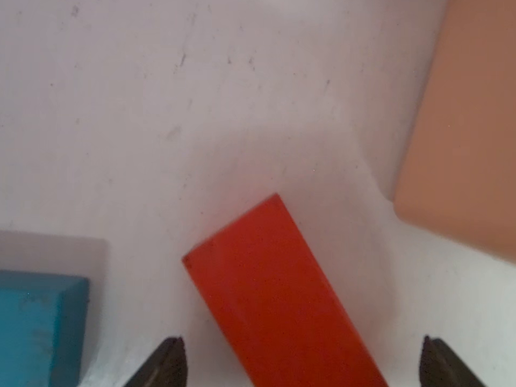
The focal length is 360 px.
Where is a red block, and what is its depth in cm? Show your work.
Position in the image: (256, 274)
Edges: (239, 360), (339, 302)
Apparent size = sqrt((339 - 239)^2 + (360 - 302)^2) = 116 px
Physical size: about 2.9 cm
Depth = focal length * physical size / apparent size = 360 * 2.9 / 116 = 9.0 cm
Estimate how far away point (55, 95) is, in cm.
10.3
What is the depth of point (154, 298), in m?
0.103
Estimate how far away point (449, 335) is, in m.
0.109
